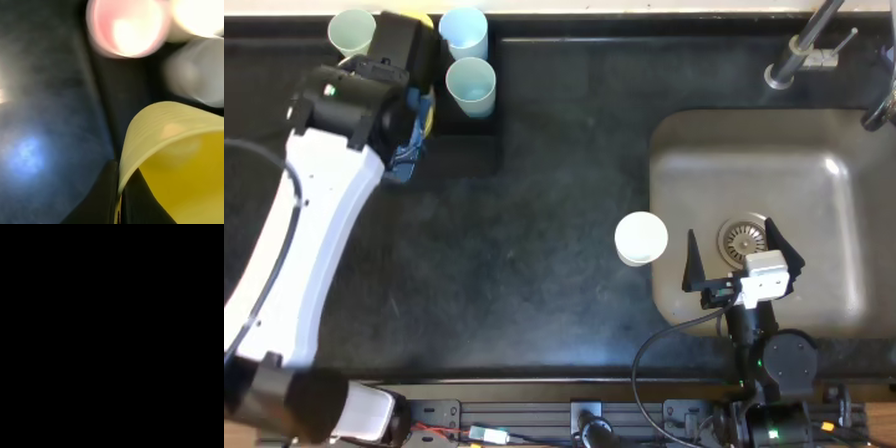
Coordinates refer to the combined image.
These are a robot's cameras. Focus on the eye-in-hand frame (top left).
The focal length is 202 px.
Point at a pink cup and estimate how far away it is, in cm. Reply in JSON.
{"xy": [129, 25], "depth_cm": 19.6}
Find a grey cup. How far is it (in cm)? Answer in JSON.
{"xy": [207, 69], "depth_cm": 23.1}
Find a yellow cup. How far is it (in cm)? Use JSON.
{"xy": [213, 168], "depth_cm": 12.3}
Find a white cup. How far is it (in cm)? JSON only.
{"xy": [204, 15], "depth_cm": 21.4}
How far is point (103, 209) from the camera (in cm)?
6.0
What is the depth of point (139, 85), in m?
0.297
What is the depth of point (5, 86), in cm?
26.0
